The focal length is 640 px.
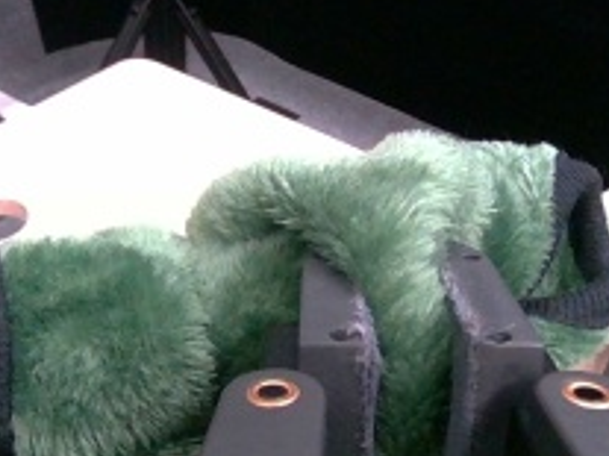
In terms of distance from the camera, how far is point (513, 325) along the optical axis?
82 millimetres

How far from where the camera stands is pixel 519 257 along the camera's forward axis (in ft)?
0.412

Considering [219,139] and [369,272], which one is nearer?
[369,272]

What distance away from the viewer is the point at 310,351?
79 mm

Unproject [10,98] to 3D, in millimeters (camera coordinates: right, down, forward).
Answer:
(-737, -324, 1653)

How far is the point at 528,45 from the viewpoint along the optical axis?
3.812 ft

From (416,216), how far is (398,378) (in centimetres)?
2.3

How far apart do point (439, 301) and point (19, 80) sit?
1.904 m

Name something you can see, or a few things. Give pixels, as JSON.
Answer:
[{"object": "green garment", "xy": [154, 328]}]

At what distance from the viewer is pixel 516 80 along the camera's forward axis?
3.978ft

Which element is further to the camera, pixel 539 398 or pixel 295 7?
pixel 295 7

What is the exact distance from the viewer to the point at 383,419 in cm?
9.0

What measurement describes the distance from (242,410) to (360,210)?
0.039 m

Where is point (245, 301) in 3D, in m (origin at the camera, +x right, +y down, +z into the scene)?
(-0.009, 0.012, 0.104)

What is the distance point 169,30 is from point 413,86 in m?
0.665

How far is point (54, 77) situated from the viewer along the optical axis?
1805mm

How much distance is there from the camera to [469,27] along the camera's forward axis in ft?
4.007

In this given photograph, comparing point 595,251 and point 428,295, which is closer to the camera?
point 428,295
